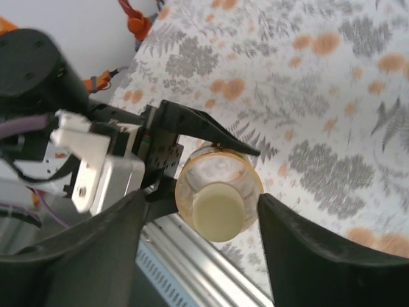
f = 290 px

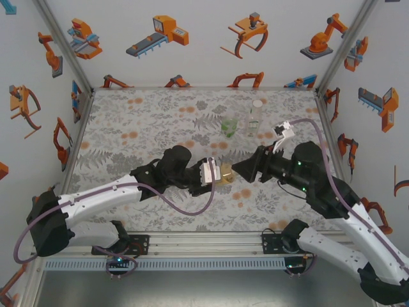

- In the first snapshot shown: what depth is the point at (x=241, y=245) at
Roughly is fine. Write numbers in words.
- forty-five centimetres
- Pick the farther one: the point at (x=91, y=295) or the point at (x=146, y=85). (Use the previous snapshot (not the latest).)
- the point at (x=146, y=85)
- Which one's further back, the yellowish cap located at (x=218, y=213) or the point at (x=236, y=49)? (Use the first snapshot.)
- the point at (x=236, y=49)
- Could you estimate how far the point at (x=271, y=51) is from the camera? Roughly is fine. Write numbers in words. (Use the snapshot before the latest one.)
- fifty-three centimetres
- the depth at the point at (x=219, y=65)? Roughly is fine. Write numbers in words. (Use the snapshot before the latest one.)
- sixty centimetres
